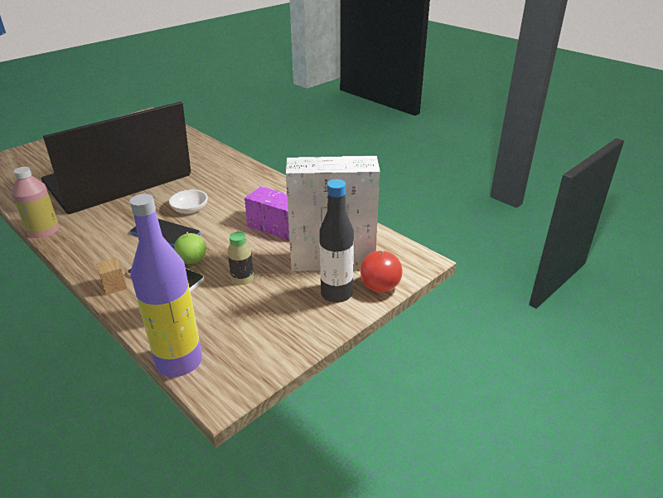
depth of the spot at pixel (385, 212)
2.672m

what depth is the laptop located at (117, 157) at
1.280m

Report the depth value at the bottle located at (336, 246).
0.954m

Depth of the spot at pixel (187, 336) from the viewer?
0.853m

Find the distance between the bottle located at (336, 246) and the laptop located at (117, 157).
0.632m

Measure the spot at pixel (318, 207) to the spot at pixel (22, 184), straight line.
0.626m

